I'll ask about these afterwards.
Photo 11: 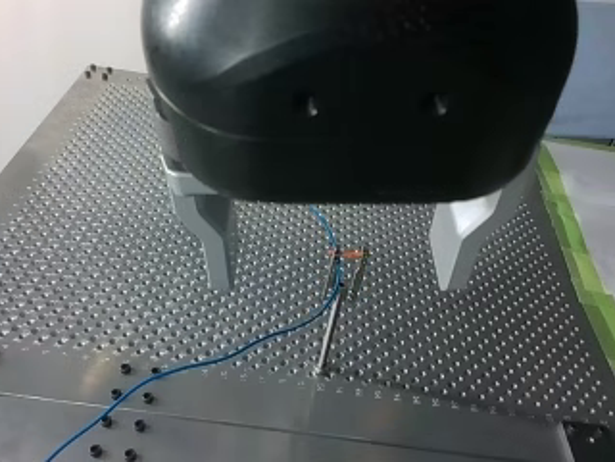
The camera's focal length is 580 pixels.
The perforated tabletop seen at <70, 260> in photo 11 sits 68.7 cm from the camera.
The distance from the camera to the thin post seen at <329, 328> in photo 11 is 57.9 cm.
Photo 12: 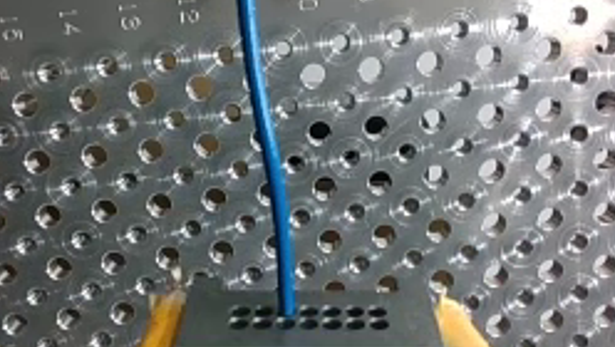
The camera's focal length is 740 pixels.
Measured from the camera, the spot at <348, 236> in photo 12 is 27.2 cm away.
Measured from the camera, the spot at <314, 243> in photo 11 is 77.6 cm away.
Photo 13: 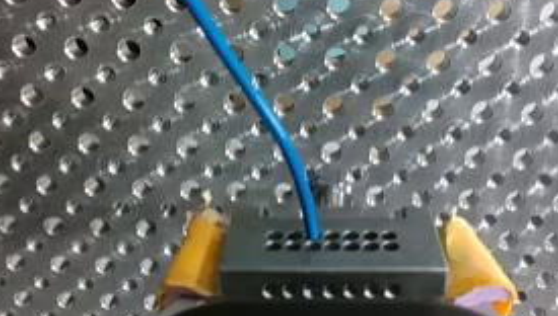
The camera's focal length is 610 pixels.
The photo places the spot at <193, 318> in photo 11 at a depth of 64.2 cm.
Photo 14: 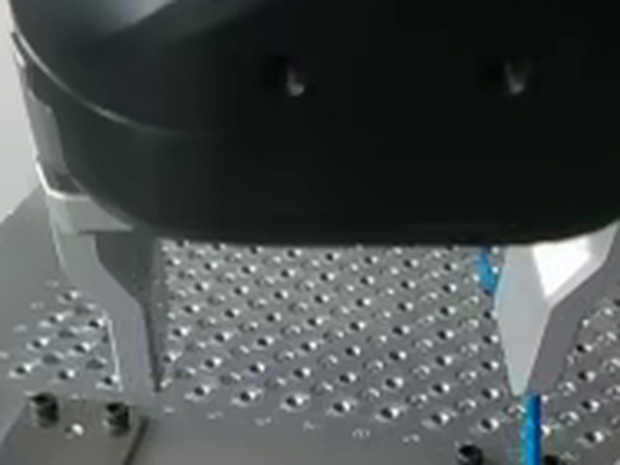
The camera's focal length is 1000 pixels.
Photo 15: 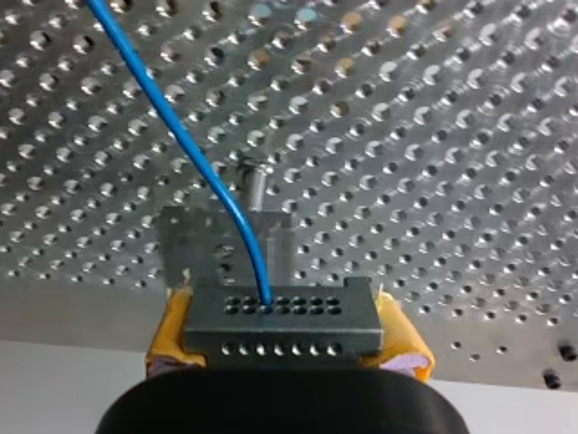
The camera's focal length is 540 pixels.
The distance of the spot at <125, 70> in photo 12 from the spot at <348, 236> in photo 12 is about 9.8 cm.
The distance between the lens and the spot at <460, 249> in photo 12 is 27.5 cm.
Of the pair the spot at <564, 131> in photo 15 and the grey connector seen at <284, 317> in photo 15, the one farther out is the spot at <564, 131> in photo 15.
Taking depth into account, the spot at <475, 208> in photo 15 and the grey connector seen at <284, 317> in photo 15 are 21.2 cm apart.
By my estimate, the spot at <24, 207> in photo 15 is 30.9 cm from the camera.
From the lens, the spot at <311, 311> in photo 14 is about 47.2 cm away.
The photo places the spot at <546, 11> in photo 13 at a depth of 22.4 cm.
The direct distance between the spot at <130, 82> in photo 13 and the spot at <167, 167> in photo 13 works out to 3.9 cm.
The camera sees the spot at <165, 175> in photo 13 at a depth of 26.4 cm.
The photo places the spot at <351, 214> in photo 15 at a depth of 30.3 cm.
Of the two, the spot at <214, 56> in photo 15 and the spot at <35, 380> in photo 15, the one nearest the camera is the spot at <214, 56> in photo 15.
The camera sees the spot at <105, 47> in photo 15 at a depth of 25.2 cm.
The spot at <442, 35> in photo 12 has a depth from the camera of 25.8 cm.
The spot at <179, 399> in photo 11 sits 56.0 cm from the camera.
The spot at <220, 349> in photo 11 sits 61.5 cm from the camera.
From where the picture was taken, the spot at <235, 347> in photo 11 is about 62.0 cm away.
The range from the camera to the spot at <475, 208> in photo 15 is 29.8 cm.
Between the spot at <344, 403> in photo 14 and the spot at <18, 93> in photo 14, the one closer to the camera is the spot at <344, 403> in photo 14.
